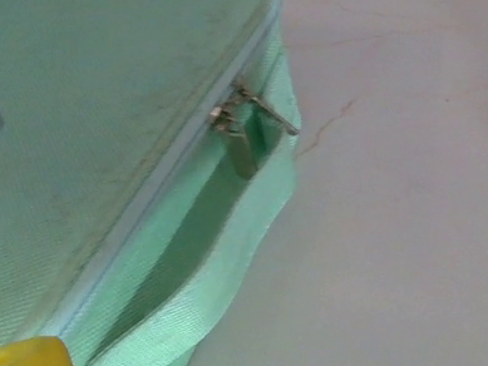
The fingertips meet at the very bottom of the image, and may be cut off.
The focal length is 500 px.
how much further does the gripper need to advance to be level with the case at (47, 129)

10.0 cm

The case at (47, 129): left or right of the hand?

left

